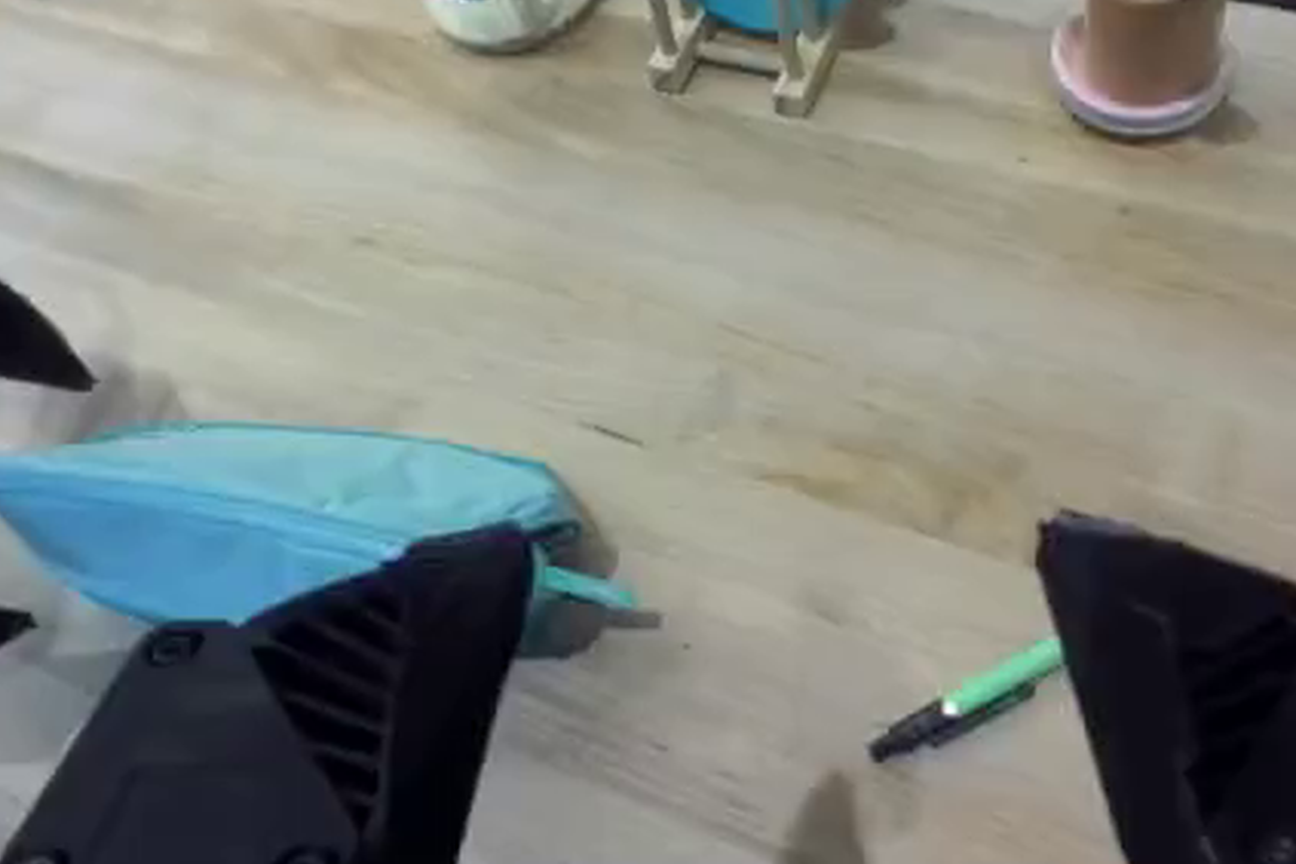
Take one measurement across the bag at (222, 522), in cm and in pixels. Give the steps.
Real span ≈ 22.0 cm
Edges: (7, 522), (577, 522)
Apparent span = 577 - 7 = 570 px
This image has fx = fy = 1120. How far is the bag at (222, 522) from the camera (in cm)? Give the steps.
Distance from the camera = focal length * real span / apparent span = 1120 * 22.0 / 570 = 43.2 cm
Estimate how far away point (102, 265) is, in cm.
56.9
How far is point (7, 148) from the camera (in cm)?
61.7
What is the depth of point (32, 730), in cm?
46.1
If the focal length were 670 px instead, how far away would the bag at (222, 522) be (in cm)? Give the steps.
Distance from the camera = focal length * real span / apparent span = 670 * 22.0 / 570 = 25.9 cm
